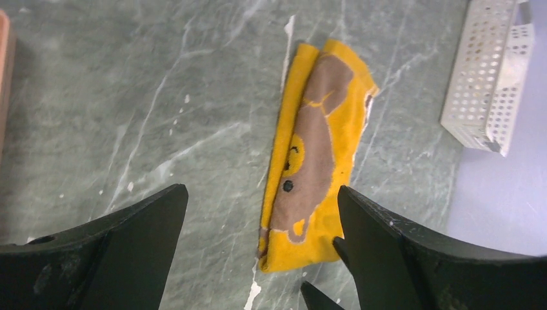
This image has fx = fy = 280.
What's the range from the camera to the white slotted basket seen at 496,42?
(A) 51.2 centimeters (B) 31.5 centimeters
A
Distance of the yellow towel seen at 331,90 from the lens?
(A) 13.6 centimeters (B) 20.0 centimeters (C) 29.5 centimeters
C
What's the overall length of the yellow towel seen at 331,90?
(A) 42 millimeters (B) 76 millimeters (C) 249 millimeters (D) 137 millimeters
C
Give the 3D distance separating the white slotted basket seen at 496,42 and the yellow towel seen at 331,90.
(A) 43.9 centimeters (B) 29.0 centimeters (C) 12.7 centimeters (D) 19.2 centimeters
A
